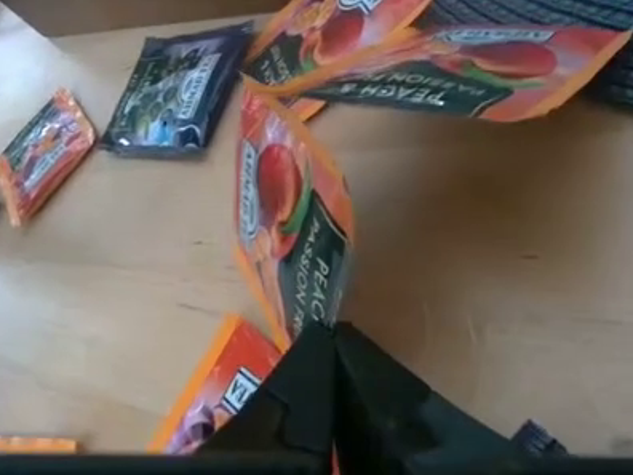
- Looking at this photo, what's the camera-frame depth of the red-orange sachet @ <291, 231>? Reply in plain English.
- The red-orange sachet @ <291, 231> sits about 117 millimetres away.
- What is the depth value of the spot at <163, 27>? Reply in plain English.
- That's 274 millimetres.
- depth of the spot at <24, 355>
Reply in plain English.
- About 216 millimetres from the camera.
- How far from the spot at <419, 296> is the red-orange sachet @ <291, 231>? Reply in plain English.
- Somewhere around 41 millimetres.
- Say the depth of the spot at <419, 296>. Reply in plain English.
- Roughly 135 millimetres from the viewpoint.
